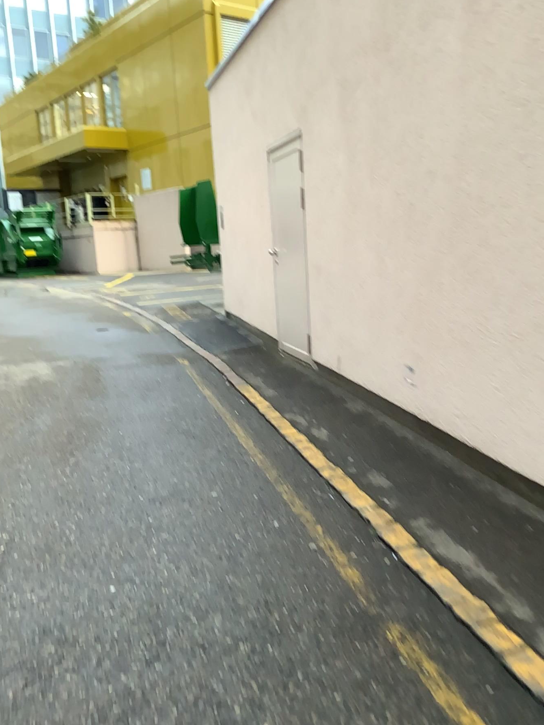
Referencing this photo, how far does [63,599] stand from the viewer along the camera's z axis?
2.53 meters

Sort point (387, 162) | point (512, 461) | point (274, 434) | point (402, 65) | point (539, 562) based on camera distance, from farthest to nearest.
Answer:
point (274, 434)
point (387, 162)
point (402, 65)
point (512, 461)
point (539, 562)

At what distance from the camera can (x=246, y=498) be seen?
11.2 feet

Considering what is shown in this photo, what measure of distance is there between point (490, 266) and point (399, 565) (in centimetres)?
148

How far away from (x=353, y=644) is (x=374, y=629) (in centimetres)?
12

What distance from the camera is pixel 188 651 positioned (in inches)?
86.7

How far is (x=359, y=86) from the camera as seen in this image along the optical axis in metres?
4.31

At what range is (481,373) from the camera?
3.32 meters

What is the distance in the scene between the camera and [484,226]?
3.15 metres

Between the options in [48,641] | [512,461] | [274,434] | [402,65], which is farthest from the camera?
[274,434]

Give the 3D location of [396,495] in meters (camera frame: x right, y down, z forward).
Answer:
(0.63, 0.68, 3.32)

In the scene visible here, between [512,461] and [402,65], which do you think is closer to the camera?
[512,461]

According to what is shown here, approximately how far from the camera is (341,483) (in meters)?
3.54

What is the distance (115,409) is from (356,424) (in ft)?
5.93

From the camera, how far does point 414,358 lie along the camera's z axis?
404 centimetres

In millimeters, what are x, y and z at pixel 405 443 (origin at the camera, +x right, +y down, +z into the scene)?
(839, 508, 4087)

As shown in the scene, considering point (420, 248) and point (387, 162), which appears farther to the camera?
point (387, 162)

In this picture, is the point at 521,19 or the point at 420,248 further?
the point at 420,248

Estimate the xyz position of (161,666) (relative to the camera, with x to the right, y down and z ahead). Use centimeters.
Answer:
(-36, 98, 213)

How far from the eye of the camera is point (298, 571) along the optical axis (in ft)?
8.81

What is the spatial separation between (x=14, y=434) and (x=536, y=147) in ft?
11.9

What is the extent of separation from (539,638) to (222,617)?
1091 millimetres

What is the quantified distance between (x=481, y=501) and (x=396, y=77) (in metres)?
2.48
